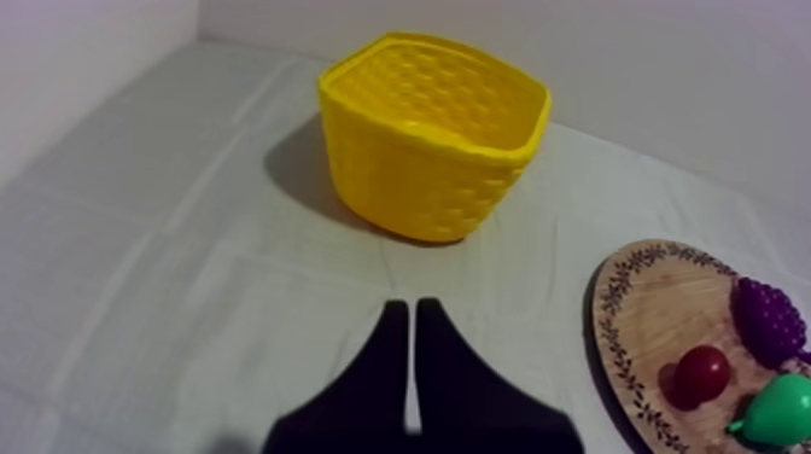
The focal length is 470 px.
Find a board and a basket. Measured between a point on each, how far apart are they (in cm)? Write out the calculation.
Board: pixel (653, 315), depth ≈ 40.7 cm
Basket: pixel (422, 158), depth ≈ 35.5 cm
Gap in the image plane ≈ 26.8 cm
Depth gap = 40.7 − 35.5 = 5.2 cm
Total distance = √(gap in the image plane² + depth gap²) = √(26.8² + 5.2²) = 27.3 cm
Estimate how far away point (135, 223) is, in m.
0.378
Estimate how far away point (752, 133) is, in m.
0.636
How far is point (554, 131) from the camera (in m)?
0.700
